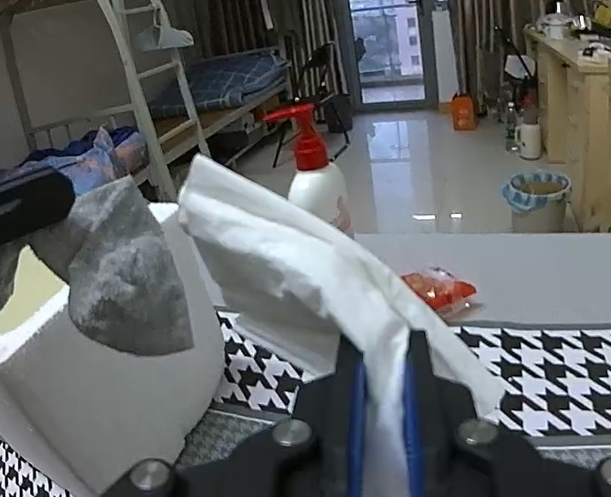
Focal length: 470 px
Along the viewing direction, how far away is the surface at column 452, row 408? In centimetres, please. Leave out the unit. 8.9
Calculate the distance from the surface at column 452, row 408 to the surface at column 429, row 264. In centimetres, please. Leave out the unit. 41.5
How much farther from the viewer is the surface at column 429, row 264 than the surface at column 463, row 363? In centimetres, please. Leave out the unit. 36.1
